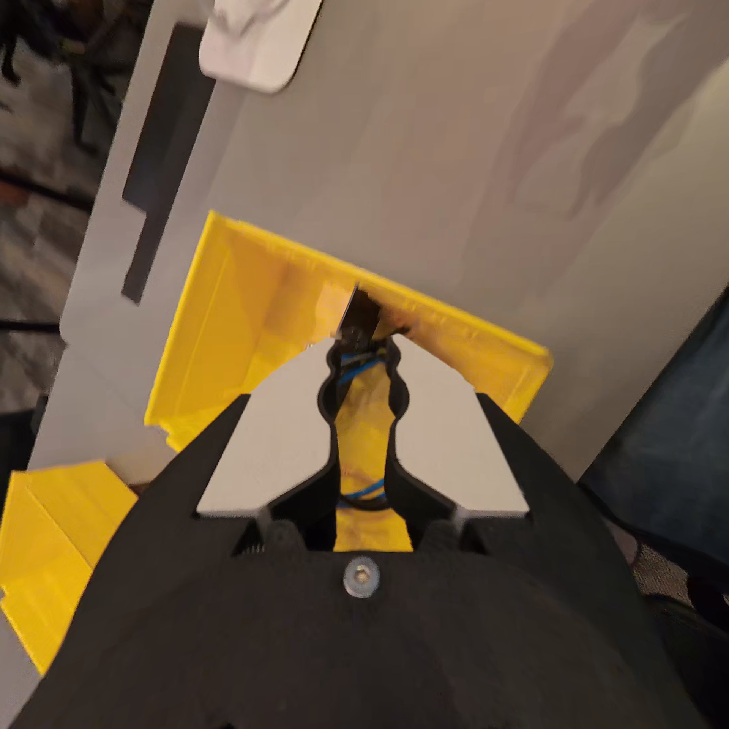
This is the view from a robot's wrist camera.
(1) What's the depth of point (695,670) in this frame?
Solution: approx. 0.165 meters
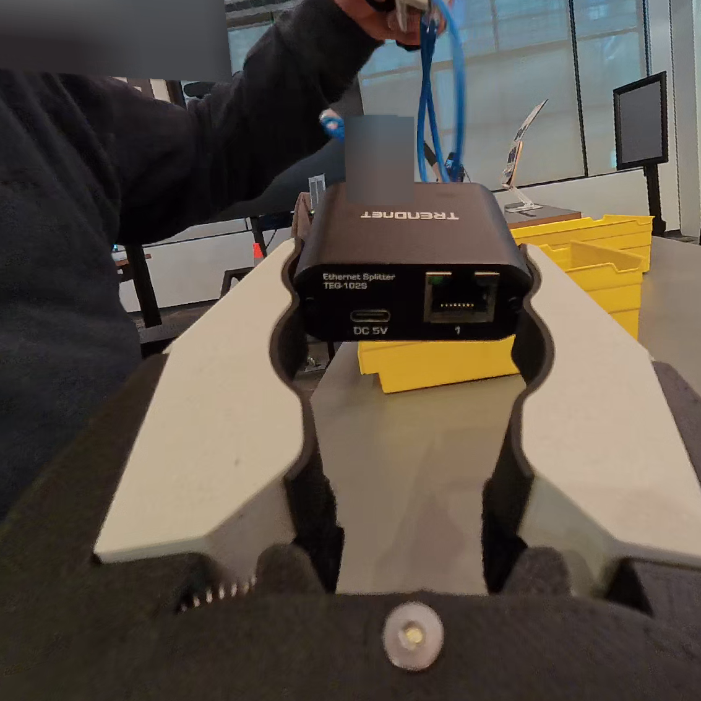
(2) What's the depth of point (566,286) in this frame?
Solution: approx. 0.105 meters
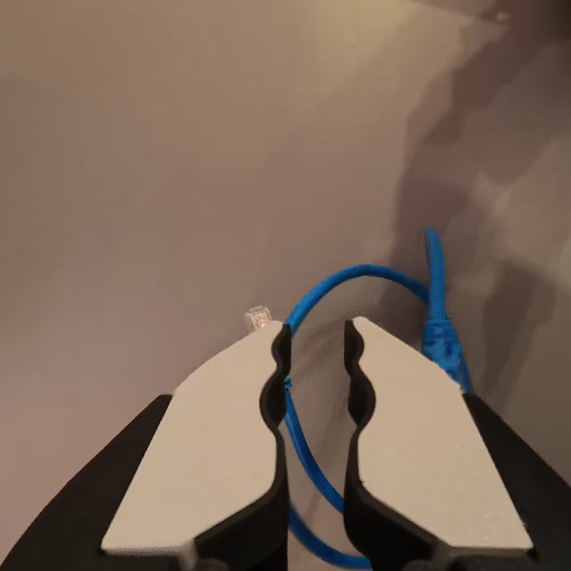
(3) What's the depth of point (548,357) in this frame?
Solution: approx. 0.248 meters
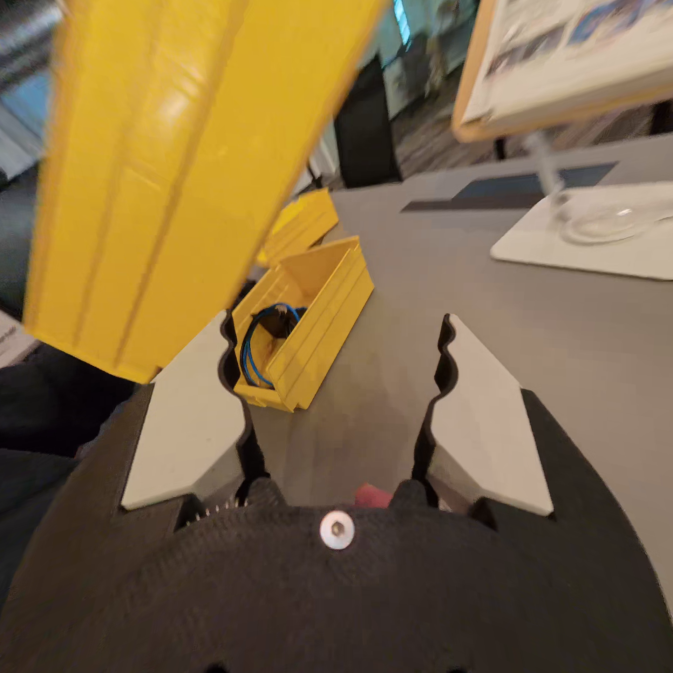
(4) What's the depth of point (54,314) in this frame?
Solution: approx. 0.185 meters
